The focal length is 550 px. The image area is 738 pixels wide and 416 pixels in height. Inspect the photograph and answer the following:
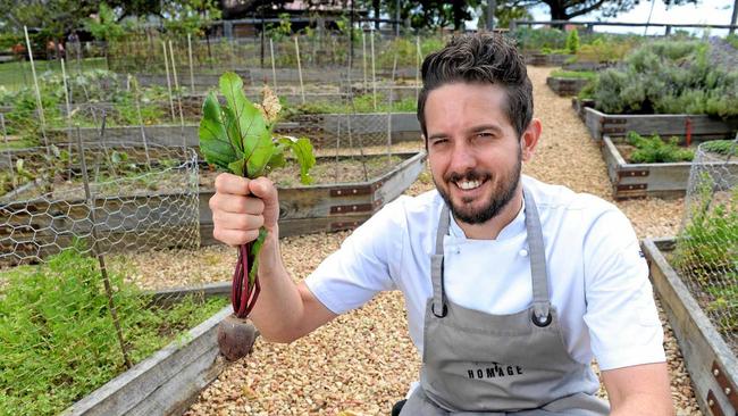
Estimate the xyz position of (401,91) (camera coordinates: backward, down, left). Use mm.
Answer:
(-9578, -2012, -560)

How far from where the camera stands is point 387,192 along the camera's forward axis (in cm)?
518

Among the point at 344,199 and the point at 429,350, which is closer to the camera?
the point at 429,350

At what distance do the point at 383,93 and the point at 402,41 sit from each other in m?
5.69

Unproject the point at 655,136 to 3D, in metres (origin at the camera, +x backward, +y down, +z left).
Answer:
(-6.28, -0.80, -3.25)

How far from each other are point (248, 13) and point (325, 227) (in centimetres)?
1995

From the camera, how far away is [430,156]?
162cm

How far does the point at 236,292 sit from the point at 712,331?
2439 mm

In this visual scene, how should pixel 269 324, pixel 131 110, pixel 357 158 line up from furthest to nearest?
pixel 131 110, pixel 357 158, pixel 269 324

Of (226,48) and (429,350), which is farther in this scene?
(226,48)

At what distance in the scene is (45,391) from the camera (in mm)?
2275

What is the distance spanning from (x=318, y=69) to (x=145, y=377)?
35.9 feet

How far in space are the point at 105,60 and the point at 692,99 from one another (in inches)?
488

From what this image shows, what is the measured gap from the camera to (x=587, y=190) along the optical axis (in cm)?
598

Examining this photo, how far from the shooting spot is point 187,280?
3910 millimetres

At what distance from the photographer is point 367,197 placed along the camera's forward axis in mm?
4824

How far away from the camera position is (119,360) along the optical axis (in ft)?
8.25

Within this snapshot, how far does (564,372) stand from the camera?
5.34 ft

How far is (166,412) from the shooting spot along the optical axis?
2535mm

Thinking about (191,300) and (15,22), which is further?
(15,22)

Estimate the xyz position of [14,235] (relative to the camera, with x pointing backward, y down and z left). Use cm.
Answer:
(-415, 21, 266)

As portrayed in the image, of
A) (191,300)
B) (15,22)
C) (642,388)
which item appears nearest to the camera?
(642,388)

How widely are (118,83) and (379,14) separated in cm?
2001
